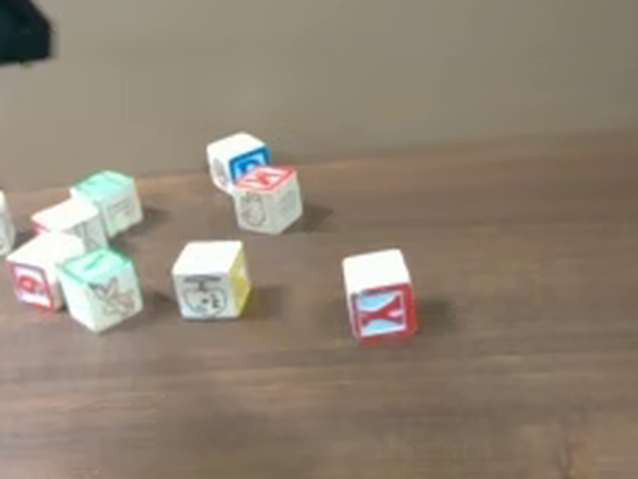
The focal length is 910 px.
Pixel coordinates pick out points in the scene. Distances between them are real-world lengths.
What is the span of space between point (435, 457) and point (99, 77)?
378 millimetres

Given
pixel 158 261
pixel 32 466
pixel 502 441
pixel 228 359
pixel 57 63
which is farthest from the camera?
pixel 57 63

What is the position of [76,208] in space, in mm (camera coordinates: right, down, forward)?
(-144, -19, 553)

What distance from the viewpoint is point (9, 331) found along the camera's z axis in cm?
49.9

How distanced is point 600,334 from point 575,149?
0.21 m

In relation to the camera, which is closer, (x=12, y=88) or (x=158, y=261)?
(x=158, y=261)

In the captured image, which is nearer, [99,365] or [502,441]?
[502,441]

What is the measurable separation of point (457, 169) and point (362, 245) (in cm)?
10.8

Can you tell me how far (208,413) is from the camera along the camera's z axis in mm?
416

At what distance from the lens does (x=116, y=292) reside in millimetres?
487

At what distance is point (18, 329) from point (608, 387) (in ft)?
1.01

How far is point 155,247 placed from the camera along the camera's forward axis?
0.56 metres

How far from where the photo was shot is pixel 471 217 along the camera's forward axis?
0.54 metres

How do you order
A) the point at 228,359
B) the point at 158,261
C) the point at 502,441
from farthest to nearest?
the point at 158,261
the point at 228,359
the point at 502,441

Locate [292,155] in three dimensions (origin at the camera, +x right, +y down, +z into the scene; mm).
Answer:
(-18, -60, 647)

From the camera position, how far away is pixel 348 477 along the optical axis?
1.208ft

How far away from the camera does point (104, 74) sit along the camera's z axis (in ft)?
2.04

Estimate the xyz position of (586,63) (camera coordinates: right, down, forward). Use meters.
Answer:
(0.181, -0.119, 0.598)

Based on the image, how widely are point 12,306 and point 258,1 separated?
0.799 ft

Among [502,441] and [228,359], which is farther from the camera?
[228,359]

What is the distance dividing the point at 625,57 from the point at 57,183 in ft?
1.35

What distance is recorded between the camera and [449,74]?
23.95 inches

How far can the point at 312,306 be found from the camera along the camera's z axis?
1.576 ft
